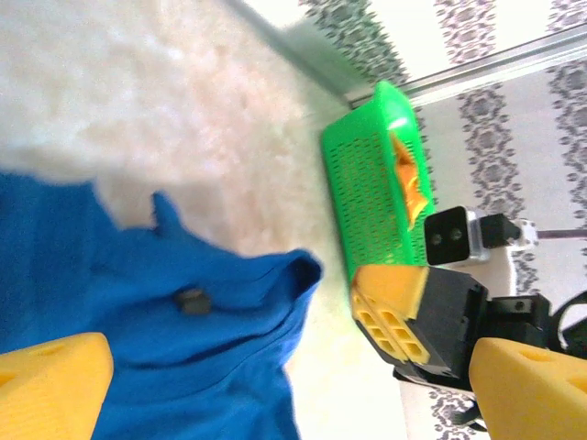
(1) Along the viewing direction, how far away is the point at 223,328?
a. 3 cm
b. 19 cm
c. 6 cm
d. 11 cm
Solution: b
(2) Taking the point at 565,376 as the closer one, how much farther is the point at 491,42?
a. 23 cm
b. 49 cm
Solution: b
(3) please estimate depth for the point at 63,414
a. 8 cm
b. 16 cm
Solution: a
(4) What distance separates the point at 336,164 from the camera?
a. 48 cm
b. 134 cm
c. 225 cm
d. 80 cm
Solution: a
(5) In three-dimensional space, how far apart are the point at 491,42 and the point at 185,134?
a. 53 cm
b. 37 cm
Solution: a
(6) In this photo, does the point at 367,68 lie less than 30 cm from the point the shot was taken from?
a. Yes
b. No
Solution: b
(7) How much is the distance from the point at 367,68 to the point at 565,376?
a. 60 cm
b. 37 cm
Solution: a
